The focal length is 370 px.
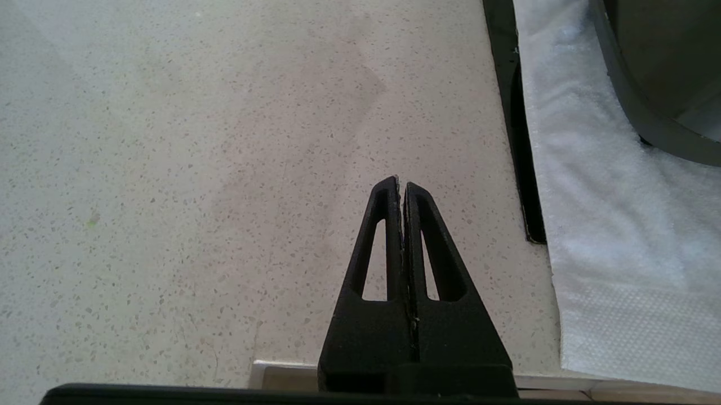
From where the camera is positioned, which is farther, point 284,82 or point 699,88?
point 284,82

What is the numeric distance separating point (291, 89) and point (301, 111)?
0.109 ft

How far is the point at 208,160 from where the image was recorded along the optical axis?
1.134 ft

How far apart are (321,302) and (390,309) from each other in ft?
0.68

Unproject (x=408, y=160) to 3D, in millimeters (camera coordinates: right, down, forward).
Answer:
(44, -45, 346)

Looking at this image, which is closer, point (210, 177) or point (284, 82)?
point (210, 177)

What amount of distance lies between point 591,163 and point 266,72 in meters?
0.34

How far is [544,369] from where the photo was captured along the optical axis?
261 mm

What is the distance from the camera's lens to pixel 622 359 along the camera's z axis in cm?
26.1

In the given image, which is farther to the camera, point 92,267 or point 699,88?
point 92,267

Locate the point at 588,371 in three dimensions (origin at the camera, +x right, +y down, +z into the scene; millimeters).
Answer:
(163, 118, 260)

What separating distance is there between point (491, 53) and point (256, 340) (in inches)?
15.26

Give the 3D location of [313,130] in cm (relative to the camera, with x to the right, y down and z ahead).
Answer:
(-4.7, -7.7, 36.3)

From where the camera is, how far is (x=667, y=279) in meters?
0.28

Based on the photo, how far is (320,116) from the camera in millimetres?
371

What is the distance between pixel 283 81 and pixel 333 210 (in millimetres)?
168

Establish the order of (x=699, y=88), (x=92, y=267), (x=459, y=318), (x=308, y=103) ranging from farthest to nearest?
1. (x=308, y=103)
2. (x=92, y=267)
3. (x=699, y=88)
4. (x=459, y=318)

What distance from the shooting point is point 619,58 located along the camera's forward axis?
30.4 cm

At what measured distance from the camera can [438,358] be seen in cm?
7.4

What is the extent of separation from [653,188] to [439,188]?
7.27 inches

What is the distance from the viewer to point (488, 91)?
389 millimetres

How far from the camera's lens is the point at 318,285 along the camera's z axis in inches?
11.43

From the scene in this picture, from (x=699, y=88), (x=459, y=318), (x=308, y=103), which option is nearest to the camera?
(x=459, y=318)
